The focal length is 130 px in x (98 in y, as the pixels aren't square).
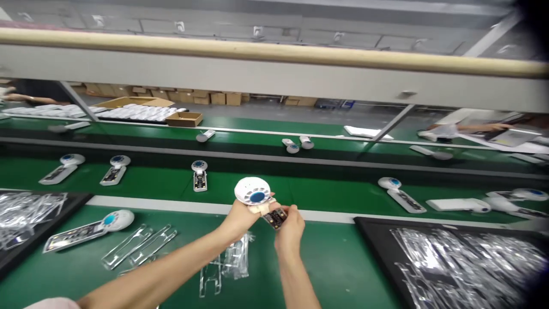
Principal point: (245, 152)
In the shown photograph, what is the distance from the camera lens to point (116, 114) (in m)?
1.01

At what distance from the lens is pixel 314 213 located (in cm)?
45.6

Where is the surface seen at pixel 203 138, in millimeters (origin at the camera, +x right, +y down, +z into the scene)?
(-248, -113, 799)

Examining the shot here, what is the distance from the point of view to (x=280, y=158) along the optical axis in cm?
60.3

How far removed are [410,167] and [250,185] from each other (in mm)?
803

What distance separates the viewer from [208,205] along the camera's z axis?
50.1 cm

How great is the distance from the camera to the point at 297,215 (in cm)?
28.4

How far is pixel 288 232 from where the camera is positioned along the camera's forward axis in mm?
255

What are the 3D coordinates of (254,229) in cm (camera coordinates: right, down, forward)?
(2.8, 30.0, 38.9)

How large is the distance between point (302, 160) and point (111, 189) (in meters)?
0.78

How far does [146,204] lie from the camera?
0.45 m

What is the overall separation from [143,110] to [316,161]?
1.41m

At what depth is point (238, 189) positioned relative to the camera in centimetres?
23.7

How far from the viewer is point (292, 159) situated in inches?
23.48

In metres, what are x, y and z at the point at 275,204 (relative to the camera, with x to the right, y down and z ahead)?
(0.055, 0.125, 0.242)

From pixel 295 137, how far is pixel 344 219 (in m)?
0.62
